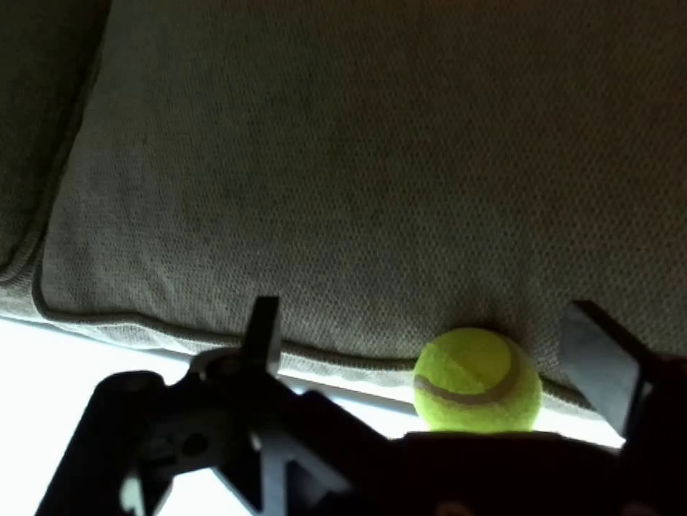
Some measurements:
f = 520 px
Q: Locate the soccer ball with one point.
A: I can't tell, because I don't see any soccer ball.
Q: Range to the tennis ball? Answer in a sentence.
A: From where the picture was taken, the tennis ball is about 24.3 centimetres away.
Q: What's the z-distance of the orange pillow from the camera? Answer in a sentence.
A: I can't find the orange pillow in this picture.
